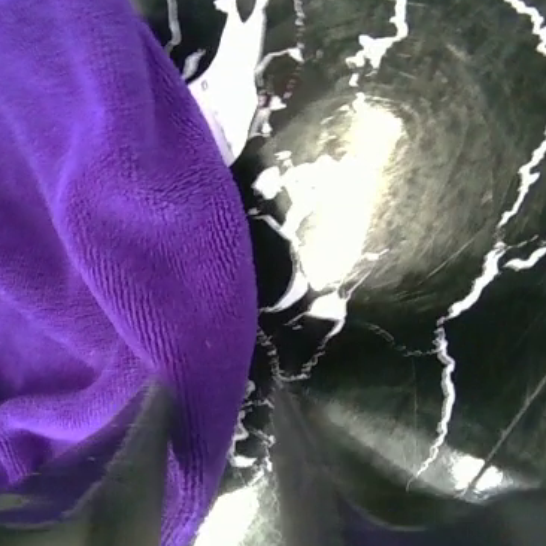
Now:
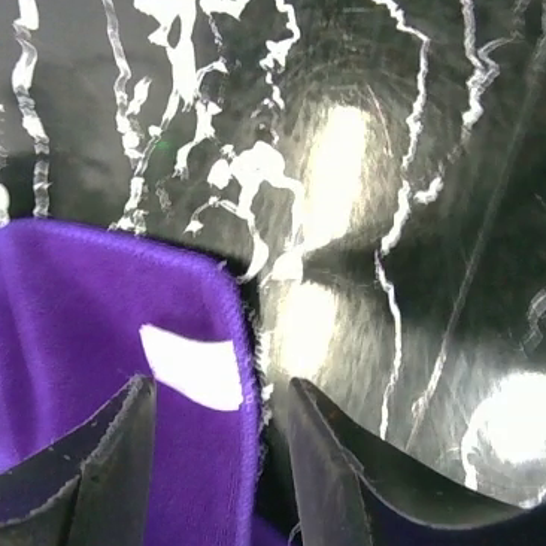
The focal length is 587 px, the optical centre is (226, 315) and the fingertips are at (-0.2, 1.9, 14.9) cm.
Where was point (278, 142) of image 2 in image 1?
[347, 160]
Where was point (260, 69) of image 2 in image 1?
[345, 67]
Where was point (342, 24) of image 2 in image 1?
[464, 31]
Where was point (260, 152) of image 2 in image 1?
[322, 168]
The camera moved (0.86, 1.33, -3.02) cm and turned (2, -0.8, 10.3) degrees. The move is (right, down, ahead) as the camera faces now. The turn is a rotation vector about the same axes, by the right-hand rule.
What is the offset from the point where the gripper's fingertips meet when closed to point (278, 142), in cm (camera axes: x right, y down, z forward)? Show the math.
In image 1: (347, 160)
Lens distortion: small
With the camera's turn undone = (347, 160) rotated by (-2, 0.8, -10.3) degrees = (327, 162)
Parallax in x = 327 - 278 = 49 px
Pixels from centre = 327 - 226 = 101 px
Depth = (focal length * move right - pixels from centre * move ahead) / parallax = (587 * 0.86 - 101 * (-3.02)) / 49 = (504.82 - (-305.02)) / 49 = 809.84 / 49 = 16.5 cm
Right of the camera = (x - centre x) * depth / focal length = (278 - 226) * 16.5 / 587 = 1.5 cm
Down from the camera = (y - centre y) * depth / focal length = (142 - 315) * 16.5 / 587 = -4.9 cm
Offset = (right, down, depth) - fingertips = (1.5, -4.9, 16.5) - (-0.2, 1.9, 14.9) = (1.7, -6.8, 1.6) cm
Between the fingers? no
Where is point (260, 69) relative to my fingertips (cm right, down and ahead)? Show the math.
In image 1: (345, 67)
Lens distortion: small
With the camera's turn undone = (345, 67) rotated by (-2, 0.8, -10.3) degrees = (308, 72)
Parallax in x = 308 - 260 = 48 px
Pixels from centre = 308 - 226 = 82 px
Depth = (focal length * move right - pixels from centre * move ahead) / parallax = (587 * 0.86 - 82 * (-3.02)) / 48 = (504.82 - (-247.64)) / 48 = 752.46 / 48 = 15.7 cm
Right of the camera = (x - centre x) * depth / focal length = (260 - 226) * 15.7 / 587 = 0.9 cm
Down from the camera = (y - centre y) * depth / focal length = (69 - 315) * 15.7 / 587 = -6.6 cm
Offset = (right, down, depth) - fingertips = (0.9, -6.6, 15.7) - (-0.2, 1.9, 14.9) = (1.1, -8.5, 0.8) cm
Between the fingers? no
